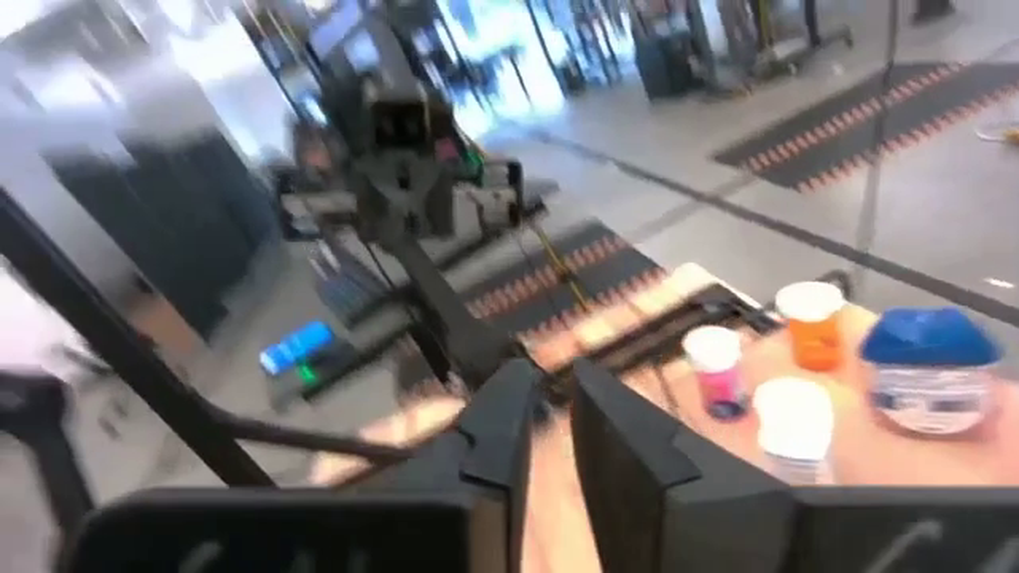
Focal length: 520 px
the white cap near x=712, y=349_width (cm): 4.4
